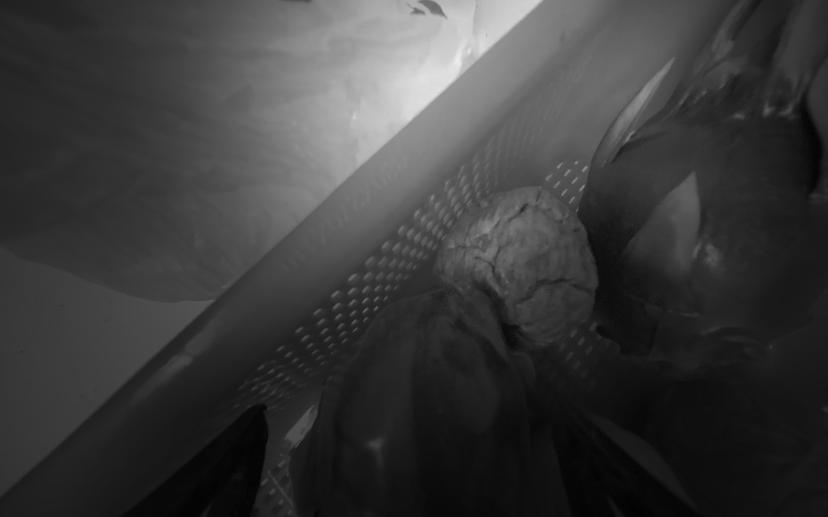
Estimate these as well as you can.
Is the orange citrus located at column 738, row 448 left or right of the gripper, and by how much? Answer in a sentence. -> Taken left-right from the claw, the orange citrus located at column 738, row 448 is located 13.9 centimeters right.
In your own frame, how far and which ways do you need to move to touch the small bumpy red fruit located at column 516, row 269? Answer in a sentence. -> Your fingertips get to the small bumpy red fruit located at column 516, row 269 if you move the hand 3.9 centimeters right, 3.4 centimeters up and 3.4 centimeters forward.
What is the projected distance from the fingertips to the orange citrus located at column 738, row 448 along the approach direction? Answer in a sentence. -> Projected onto the approach axis, the distance from the fingertips to the orange citrus located at column 738, row 448 comes to 1.5 centimeters.
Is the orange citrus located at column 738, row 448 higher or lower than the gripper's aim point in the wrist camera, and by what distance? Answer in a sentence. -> According to the wrist camera, the orange citrus located at column 738, row 448 sits relative to the claw's center line at 3.6 centimeters down.
